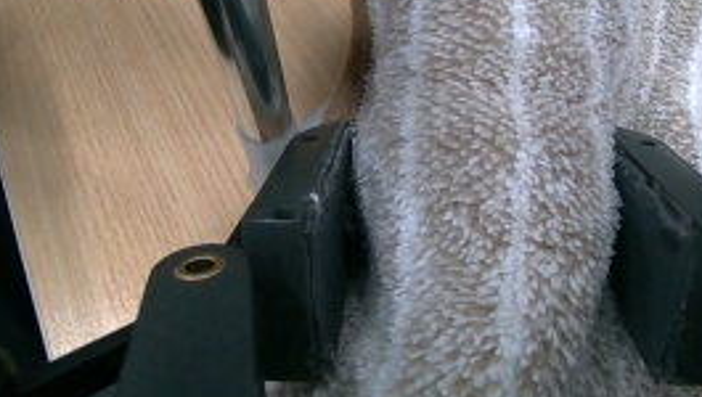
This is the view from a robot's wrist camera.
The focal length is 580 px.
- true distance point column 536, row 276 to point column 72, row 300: 98 mm
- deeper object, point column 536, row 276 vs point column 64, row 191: Point column 64, row 191
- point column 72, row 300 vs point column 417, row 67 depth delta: 43 mm
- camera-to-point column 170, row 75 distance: 157 mm
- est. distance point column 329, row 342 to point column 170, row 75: 104 mm
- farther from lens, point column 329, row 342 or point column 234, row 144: Point column 234, row 144
